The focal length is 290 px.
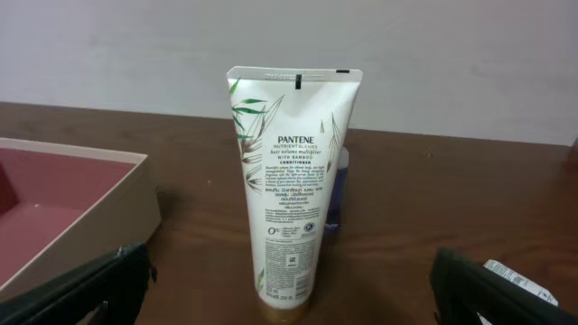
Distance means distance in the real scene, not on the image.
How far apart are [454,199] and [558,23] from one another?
0.35m

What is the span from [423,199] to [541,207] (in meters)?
0.17

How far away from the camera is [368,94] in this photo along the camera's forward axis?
566 mm

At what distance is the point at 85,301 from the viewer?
0.07 m

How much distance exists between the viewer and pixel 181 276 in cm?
28.6

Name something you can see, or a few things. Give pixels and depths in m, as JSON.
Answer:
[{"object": "tube", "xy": [289, 181], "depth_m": 0.183}]

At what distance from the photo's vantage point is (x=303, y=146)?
0.18 m

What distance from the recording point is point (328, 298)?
0.901ft

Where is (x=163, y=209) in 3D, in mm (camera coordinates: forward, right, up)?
(368, -154, -61)

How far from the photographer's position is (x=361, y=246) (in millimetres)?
333

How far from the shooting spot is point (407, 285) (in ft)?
0.95

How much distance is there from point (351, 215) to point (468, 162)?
0.28 meters

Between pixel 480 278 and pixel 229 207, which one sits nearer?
pixel 480 278

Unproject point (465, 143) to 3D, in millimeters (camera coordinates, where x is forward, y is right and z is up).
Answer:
(586, 361, 35)

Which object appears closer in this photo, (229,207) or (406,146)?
(229,207)

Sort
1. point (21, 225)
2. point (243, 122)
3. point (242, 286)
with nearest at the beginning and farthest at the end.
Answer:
point (243, 122) < point (242, 286) < point (21, 225)

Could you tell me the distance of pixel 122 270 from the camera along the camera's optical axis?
3.24 inches

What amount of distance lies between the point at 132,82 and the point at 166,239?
0.41 metres
